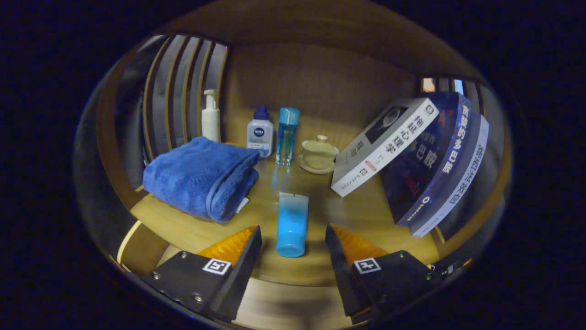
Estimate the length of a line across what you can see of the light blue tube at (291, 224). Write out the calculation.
Real size ≈ 3.3 cm
Opposite edges: (277, 224), (306, 226)
Size in pixels = √((306 - 277)² + (226 - 224)²) = 29 px
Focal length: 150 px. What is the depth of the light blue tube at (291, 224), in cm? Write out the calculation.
Distance = focal length × real size / size in pixels = 150 × 3.3 / 29 = 17.1 cm
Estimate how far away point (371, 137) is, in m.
0.256
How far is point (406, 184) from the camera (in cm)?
21.9
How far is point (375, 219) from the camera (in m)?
0.219
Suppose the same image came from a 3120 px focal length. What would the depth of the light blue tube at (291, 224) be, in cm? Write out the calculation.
Distance = focal length × real size / size in pixels = 3120 × 3.3 / 29 = 355.0 cm
